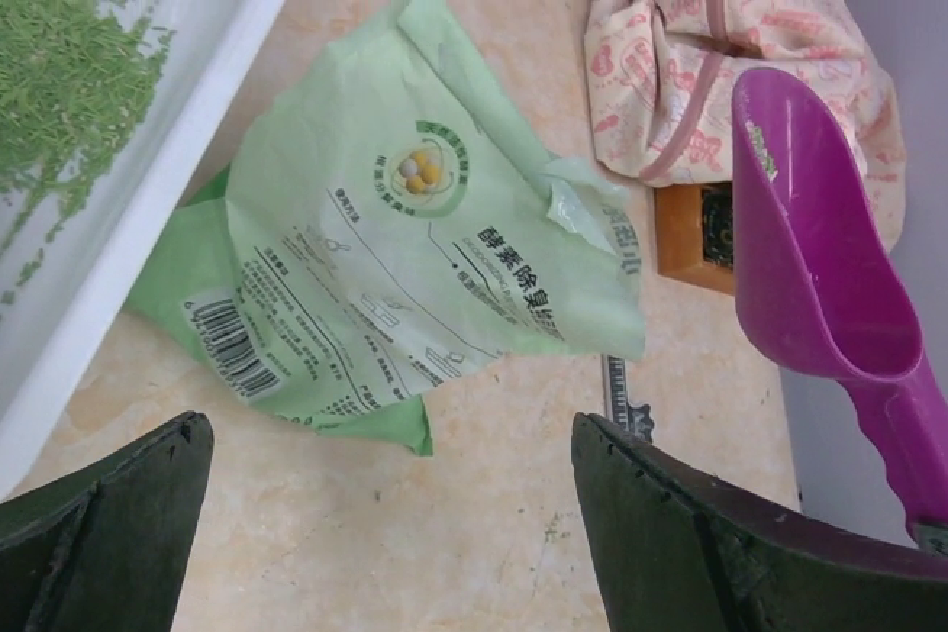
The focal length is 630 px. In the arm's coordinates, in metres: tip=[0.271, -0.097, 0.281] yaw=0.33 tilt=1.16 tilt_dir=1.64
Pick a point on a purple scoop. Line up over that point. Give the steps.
Purple scoop: pixel (869, 341)
Going straight down, the gripper lands at: (166, 464)
Error right in the image ≈ 0.190 m
Error up in the image ≈ 0.039 m
Image right, in the arm's axes = (cos(yaw), sin(yaw)) = (cos(0.33), sin(0.33)) = (0.946, 0.324)
Image up, in the arm's axes = (-sin(yaw), cos(yaw)) = (-0.324, 0.946)
Move = error right × image right + error up × image up = 0.190 × (0.946, 0.324) + 0.039 × (-0.324, 0.946) = (0.167, 0.098) m
New position = tip + move = (0.271, -0.097) + (0.167, 0.098) = (0.438, 0.001) m
Length of the move = √(0.167² + 0.098²) = 0.194 m
Lined up before moving (within 0.02 m)? 0.194 ≥ 0.02, so no
